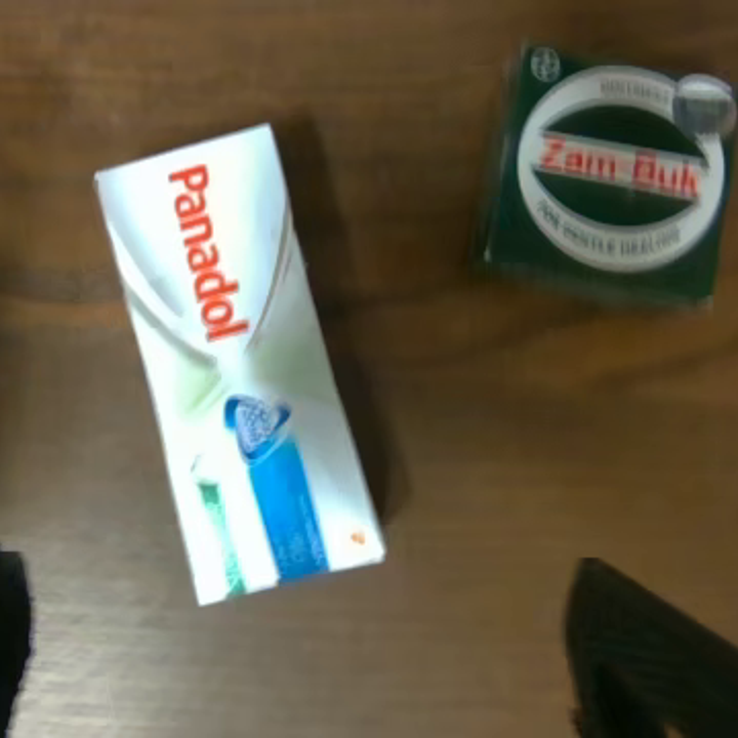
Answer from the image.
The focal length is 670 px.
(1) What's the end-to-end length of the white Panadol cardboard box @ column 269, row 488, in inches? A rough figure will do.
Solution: Around 5 inches long.
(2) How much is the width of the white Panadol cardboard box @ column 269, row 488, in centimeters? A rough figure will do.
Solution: Best guess: 5 centimeters.
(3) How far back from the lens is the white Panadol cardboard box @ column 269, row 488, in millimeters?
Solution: Roughly 172 millimeters from the viewpoint.
